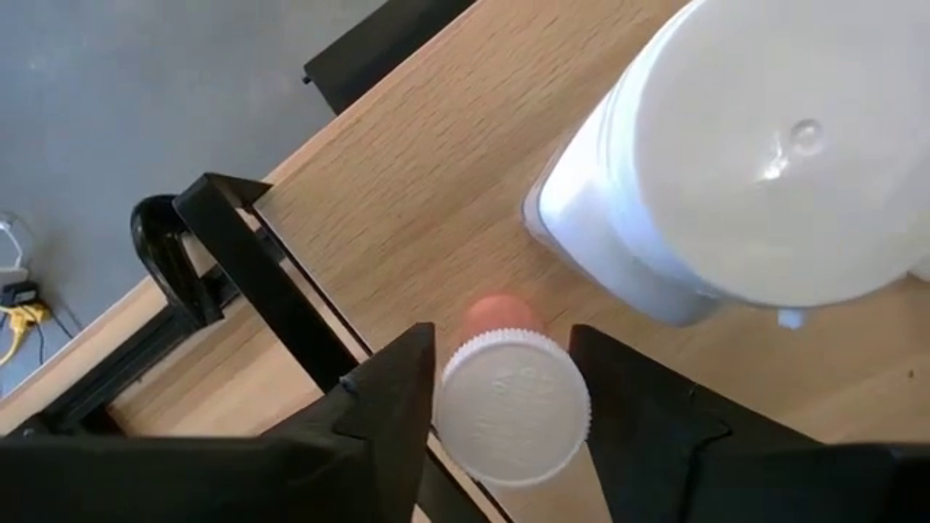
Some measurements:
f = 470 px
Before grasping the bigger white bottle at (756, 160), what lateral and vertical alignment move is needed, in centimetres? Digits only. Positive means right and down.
2.2, -4.9
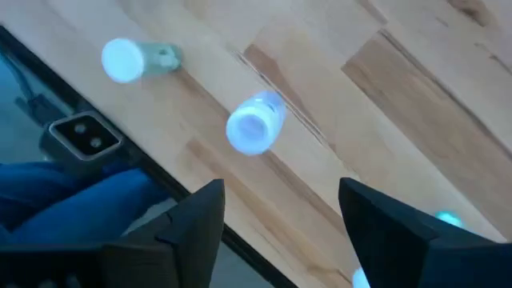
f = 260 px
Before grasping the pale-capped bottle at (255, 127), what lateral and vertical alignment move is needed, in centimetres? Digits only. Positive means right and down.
-1.4, -1.0
